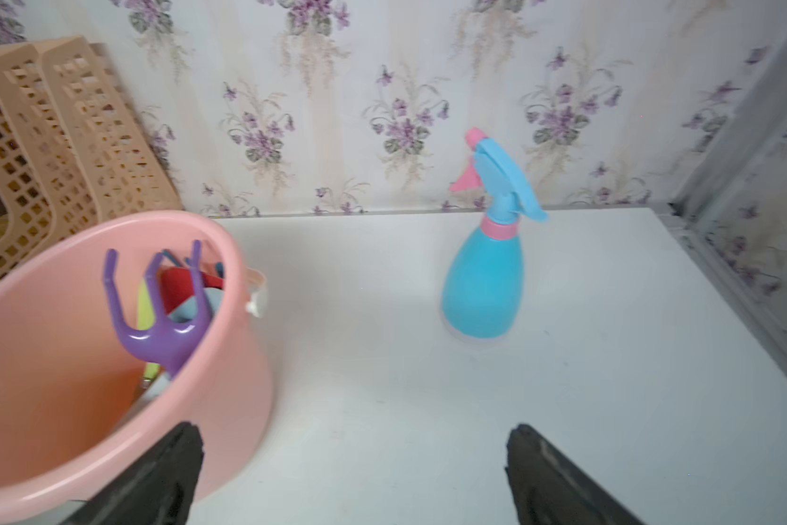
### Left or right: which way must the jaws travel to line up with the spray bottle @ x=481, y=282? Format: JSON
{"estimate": "right"}

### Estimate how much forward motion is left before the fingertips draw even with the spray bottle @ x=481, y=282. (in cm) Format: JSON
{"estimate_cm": 20.9}

